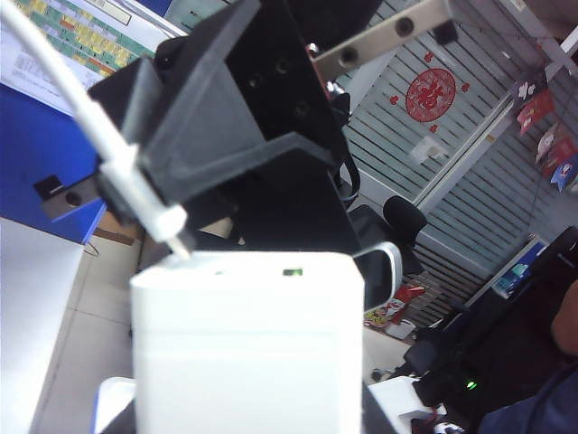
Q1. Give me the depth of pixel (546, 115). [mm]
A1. About 2779 millimetres.

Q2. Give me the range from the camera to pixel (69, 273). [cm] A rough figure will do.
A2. It's about 75 centimetres away.

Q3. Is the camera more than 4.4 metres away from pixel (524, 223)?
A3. No.

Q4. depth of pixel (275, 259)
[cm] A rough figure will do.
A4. It's about 9 centimetres away.

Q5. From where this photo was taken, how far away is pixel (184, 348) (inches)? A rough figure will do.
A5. Looks like 3 inches.

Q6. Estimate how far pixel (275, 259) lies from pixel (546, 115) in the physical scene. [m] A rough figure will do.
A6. Approximately 3.25 metres.

